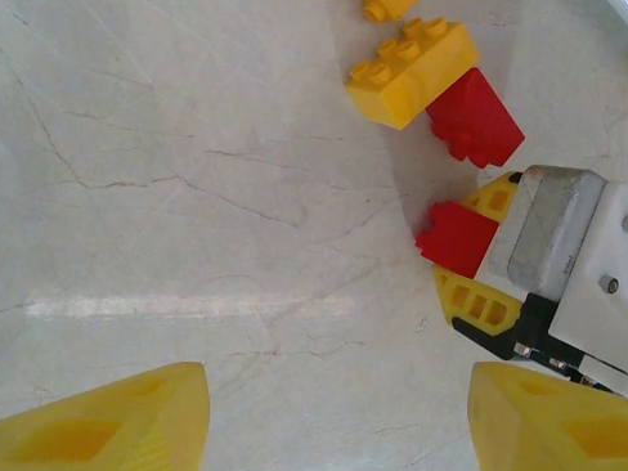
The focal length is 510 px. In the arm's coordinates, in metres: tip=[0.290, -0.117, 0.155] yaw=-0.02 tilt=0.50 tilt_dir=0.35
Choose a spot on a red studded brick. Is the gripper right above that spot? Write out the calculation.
Red studded brick: pixel (474, 119)
Spot straight below the gripper: (187, 202)
Gap right in the picture ≈ 0.121 m
Gap up in the picture ≈ 0.030 m
Picture right, in the arm's axes = (cos(yaw), sin(yaw)) = (cos(-0.02), sin(-0.02)) = (1.000, -0.020)
Picture up, in the arm's axes = (-sin(yaw), cos(yaw)) = (0.020, 1.000)
Move = gap right * picture right + gap up * picture up = 0.121 * (1.000, -0.020) + 0.030 * (0.020, 1.000) = (0.122, 0.028) m
Target = tip + move = (0.290, -0.117) + (0.122, 0.028) = (0.412, -0.089) m
Length of the move = sqrt(0.122^2 + 0.028^2) = 0.125 m
Lined up (within 0.02 m)? 0.125 >= 0.02, so no
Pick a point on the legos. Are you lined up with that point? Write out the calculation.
Legos: pixel (413, 73)
Spot straight below the gripper: (187, 202)
Gap right in the picture ≈ 0.087 m
Gap up in the picture ≈ 0.051 m
Picture right, in the arm's axes = (cos(yaw), sin(yaw)) = (cos(-0.02), sin(-0.02)) = (1.000, -0.020)
Picture up, in the arm's axes = (-sin(yaw), cos(yaw)) = (0.020, 1.000)
Move = gap right * picture right + gap up * picture up = 0.087 * (1.000, -0.020) + 0.051 * (0.020, 1.000) = (0.088, 0.049) m
Target = tip + move = (0.290, -0.117) + (0.088, 0.049) = (0.378, -0.068) m
Length of the move = sqrt(0.088^2 + 0.049^2) = 0.101 m
Lined up (within 0.02 m)? 0.101 >= 0.02, so no
